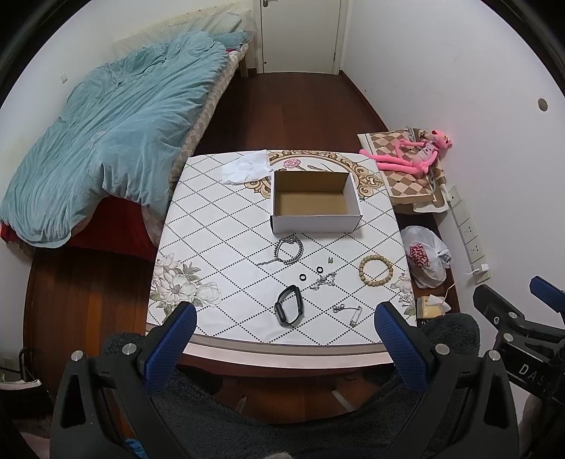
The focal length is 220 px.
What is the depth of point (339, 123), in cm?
138.5
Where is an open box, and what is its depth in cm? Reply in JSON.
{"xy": [316, 226], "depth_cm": 43.3}
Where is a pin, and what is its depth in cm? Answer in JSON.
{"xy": [338, 308], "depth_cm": 38.4}
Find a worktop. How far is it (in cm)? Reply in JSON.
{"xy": [198, 226], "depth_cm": 46.4}
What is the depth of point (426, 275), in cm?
74.3
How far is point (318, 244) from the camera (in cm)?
44.7
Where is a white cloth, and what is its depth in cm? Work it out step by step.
Position in the image: (247, 168)
Endpoints: (220, 173), (269, 162)
Apparent size = √((269 - 220)² + (173 - 162)²) = 50 px
Real size ≈ 13.1 cm
Distance = focal length × real size / apparent size = 220 × 13.1 / 50 = 57.6 cm
